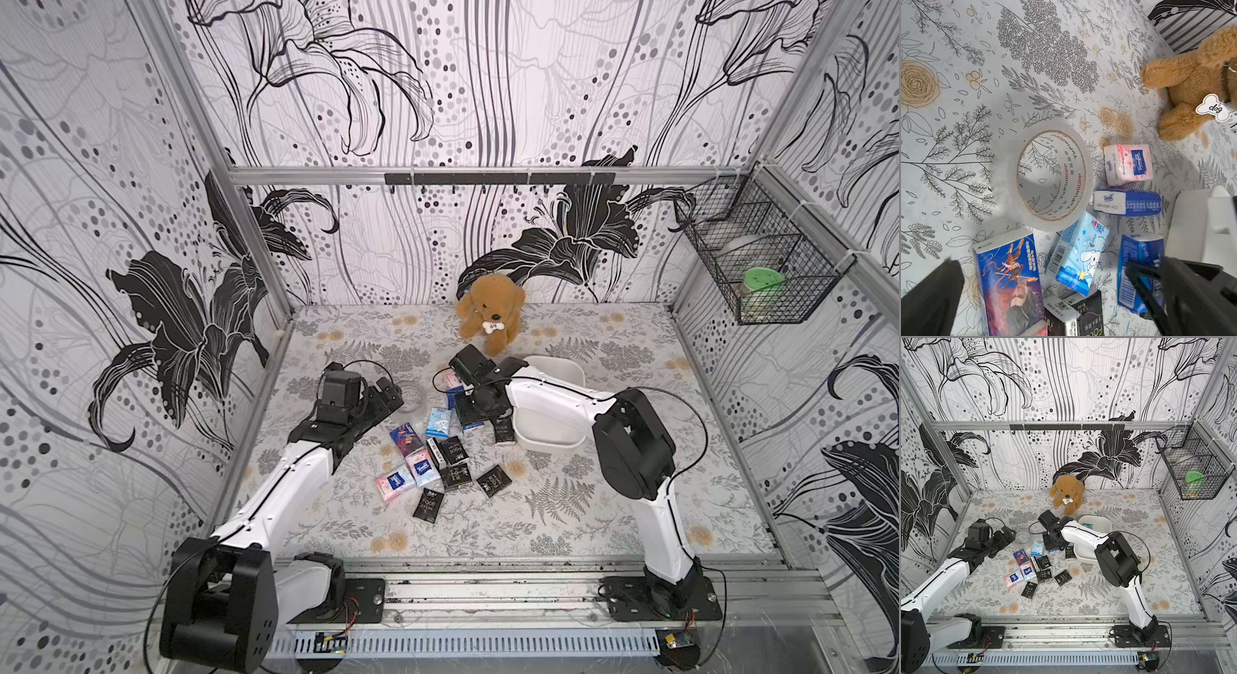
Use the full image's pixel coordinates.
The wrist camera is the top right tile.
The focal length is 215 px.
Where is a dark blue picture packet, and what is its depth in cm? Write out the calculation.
Position in the image: (1009, 278)
Opposite edges: (980, 289), (1040, 279)
Size in pixels = sqrt((1040 - 980)**2 + (289 - 279)**2) = 61 px
True size ~ 5.2 cm
Depth = focal length * true size / size in pixels = 215 * 5.2 / 61 = 18.3 cm
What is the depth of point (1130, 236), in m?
0.25
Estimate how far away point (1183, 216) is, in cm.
36.3
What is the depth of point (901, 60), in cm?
18.2
